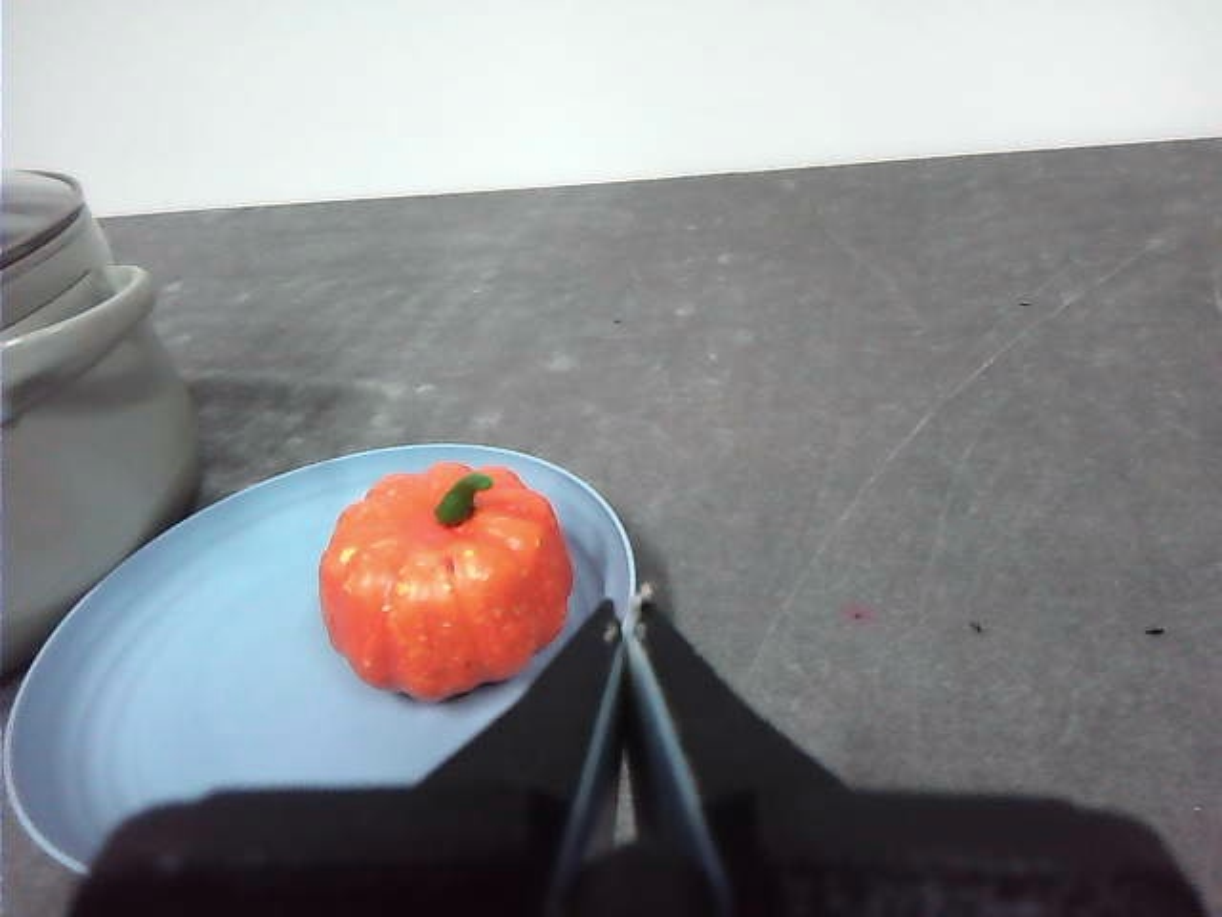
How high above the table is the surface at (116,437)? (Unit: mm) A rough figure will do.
74 mm.
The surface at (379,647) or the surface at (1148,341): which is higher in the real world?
The surface at (379,647).
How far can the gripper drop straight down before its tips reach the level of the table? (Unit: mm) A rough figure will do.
125 mm.
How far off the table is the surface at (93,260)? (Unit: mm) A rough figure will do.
127 mm.
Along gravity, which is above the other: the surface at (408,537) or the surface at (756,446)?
The surface at (408,537).
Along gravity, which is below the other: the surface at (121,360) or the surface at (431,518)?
The surface at (431,518).
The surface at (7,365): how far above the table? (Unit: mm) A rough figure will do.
120 mm.
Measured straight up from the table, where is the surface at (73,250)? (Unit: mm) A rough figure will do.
133 mm.
